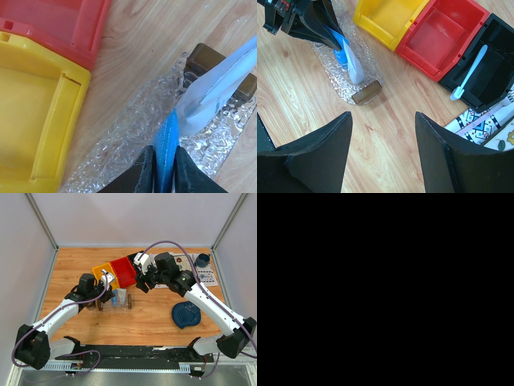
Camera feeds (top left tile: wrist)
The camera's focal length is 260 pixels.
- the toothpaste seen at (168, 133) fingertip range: 0.030 m
